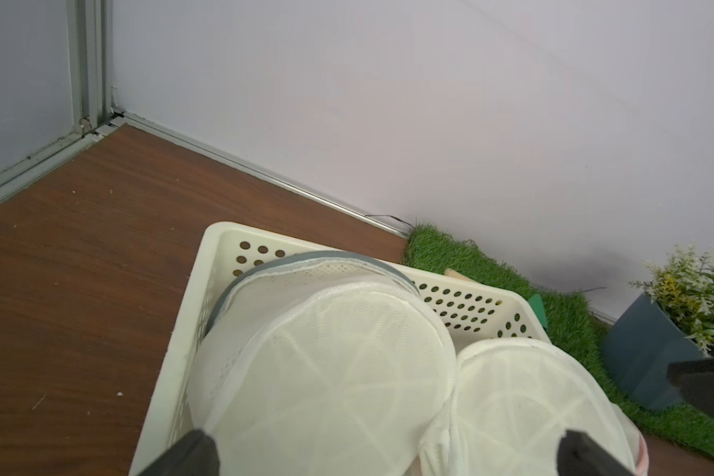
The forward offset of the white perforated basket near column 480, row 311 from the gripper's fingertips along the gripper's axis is 10.6 inches.
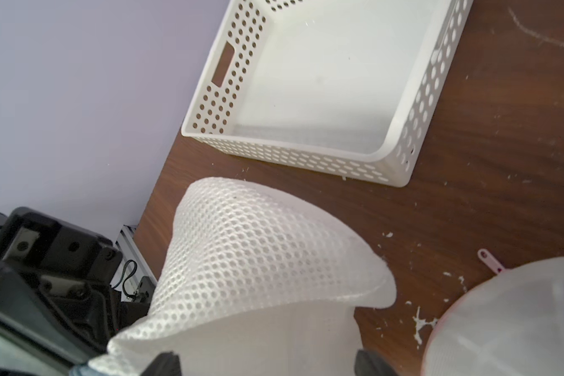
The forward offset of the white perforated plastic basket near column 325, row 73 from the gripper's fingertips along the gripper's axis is 13.9 inches.
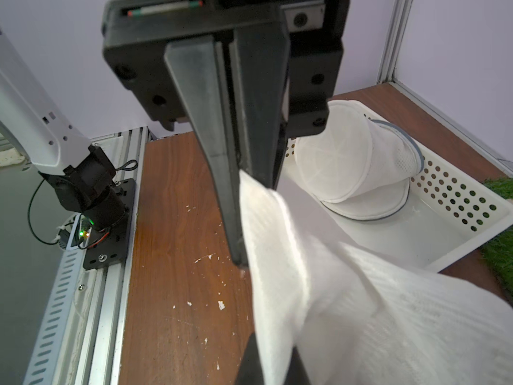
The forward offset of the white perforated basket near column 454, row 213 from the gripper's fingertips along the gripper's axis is 11.1 inches.
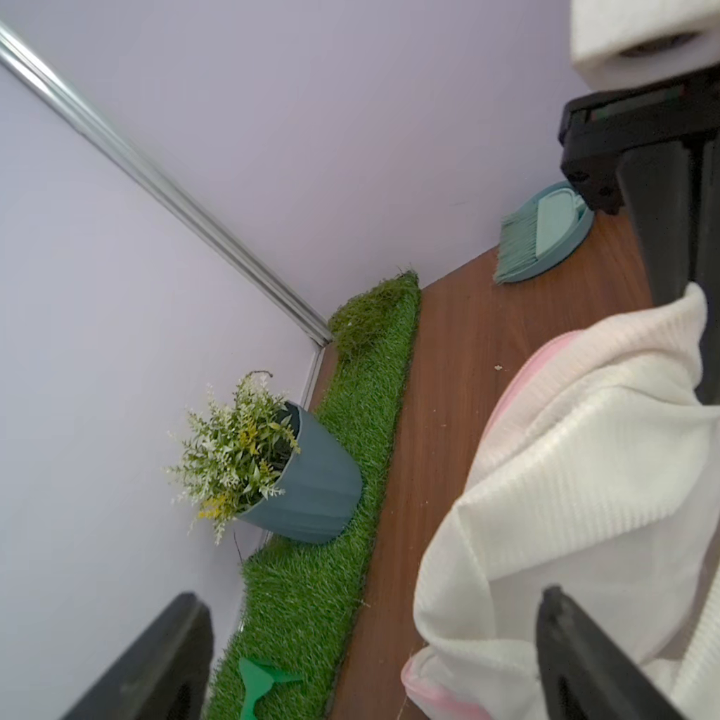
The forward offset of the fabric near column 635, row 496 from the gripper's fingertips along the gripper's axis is 1.3 inches.
